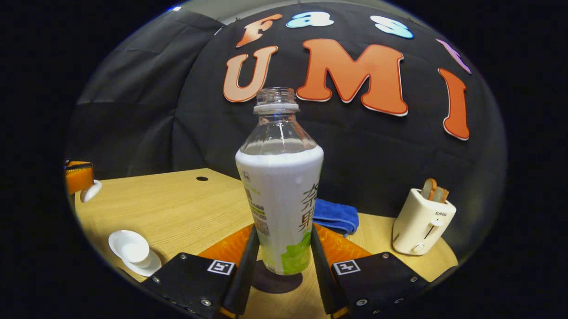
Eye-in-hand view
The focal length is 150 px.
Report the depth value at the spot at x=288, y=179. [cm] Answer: The depth is 8 centimeters.
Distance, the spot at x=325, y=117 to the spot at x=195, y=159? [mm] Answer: 682 millimeters
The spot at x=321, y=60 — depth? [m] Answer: It's roughly 0.42 meters from the lens.
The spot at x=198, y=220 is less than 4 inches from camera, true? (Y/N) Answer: N.
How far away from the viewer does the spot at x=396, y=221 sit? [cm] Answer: 32 centimeters, roughly.
